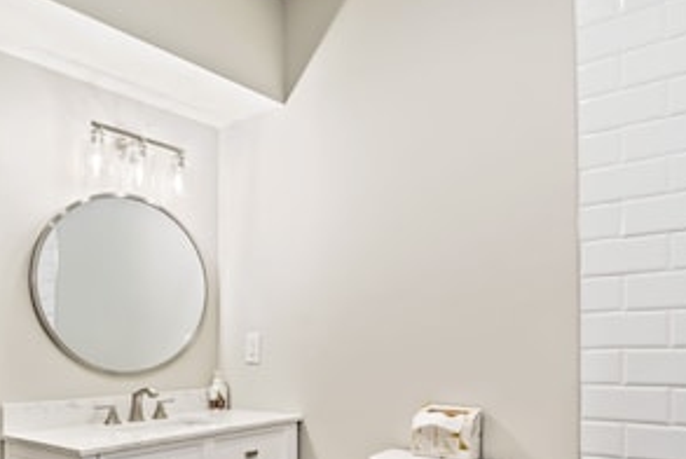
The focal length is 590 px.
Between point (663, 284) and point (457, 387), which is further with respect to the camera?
point (457, 387)

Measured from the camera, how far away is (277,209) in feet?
8.63

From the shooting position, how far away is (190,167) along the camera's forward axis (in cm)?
282

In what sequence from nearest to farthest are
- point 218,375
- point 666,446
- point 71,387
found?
point 666,446
point 71,387
point 218,375

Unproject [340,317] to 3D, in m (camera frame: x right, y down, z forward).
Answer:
(0.00, 0.36, 2.31)

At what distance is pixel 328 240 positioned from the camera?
2.40 meters

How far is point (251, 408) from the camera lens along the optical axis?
258 centimetres

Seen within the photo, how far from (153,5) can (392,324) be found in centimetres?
141

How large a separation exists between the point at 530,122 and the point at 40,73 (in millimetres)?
1762

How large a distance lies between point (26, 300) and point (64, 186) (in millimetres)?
453

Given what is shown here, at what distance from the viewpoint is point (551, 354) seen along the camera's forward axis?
1729mm

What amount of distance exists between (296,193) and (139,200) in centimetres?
65

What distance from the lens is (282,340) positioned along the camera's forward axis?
2.51m

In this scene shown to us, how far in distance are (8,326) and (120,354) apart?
1.39ft

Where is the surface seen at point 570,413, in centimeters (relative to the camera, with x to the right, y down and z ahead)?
(69, 56, 166)

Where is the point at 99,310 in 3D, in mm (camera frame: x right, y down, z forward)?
(-939, 341, 2404)

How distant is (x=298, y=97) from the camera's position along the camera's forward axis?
2.64 metres

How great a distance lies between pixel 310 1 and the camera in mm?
2678

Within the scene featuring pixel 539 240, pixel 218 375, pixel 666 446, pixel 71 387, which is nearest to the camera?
pixel 666 446

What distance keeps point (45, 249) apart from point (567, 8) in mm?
1962

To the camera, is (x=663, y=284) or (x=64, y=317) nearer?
(x=663, y=284)

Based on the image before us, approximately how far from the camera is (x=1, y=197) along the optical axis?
2212mm

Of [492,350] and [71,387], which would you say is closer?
[492,350]
